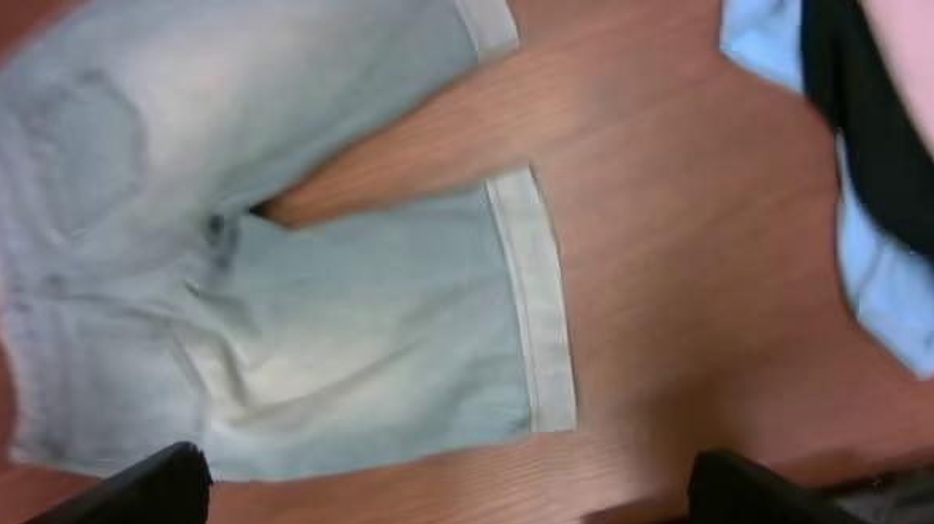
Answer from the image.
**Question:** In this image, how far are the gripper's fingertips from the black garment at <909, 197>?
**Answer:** 0.367 meters

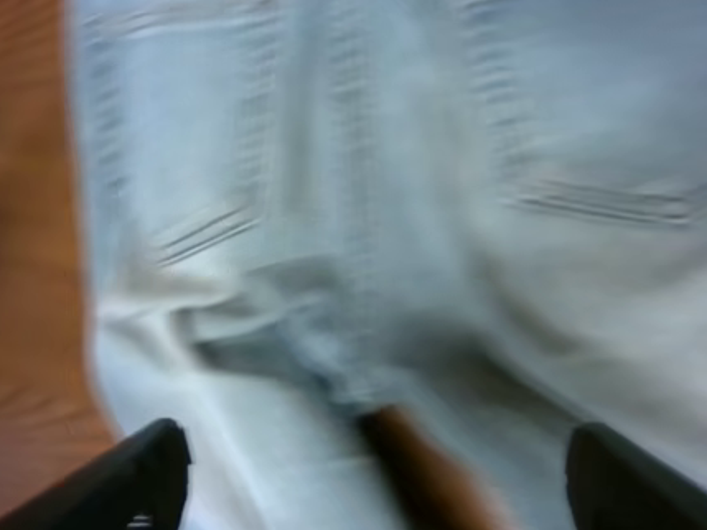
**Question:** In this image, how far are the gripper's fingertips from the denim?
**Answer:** 0.164 meters

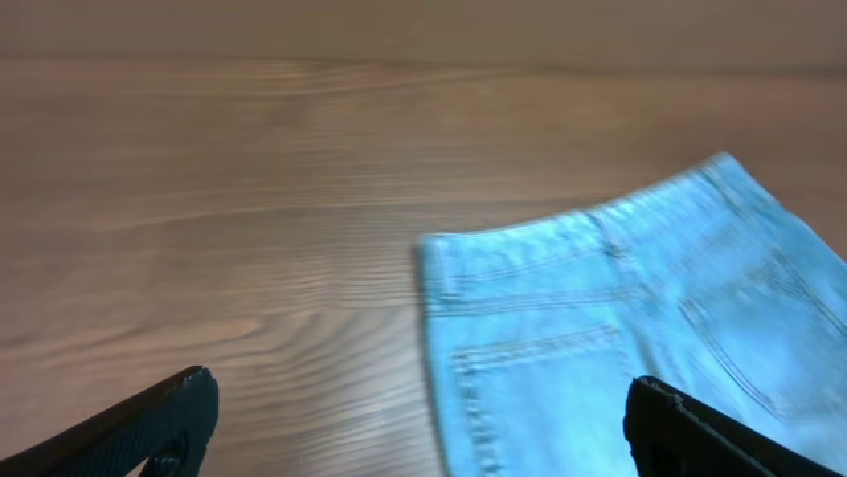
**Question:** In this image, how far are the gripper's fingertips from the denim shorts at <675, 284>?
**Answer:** 0.364 meters

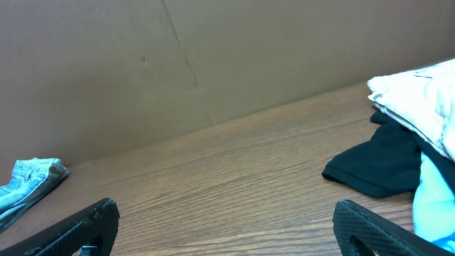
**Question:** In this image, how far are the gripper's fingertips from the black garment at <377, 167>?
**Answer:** 0.294 meters

